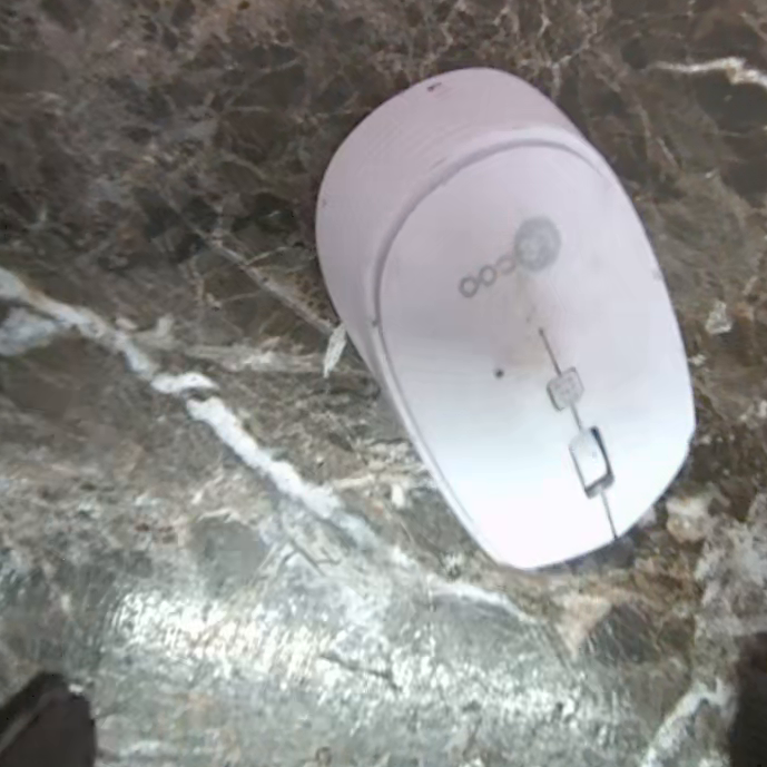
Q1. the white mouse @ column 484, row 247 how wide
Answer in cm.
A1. 5.7 centimeters

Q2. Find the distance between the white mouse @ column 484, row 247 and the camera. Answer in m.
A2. 0.131 meters

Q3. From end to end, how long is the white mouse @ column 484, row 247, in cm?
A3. 9.7 centimeters

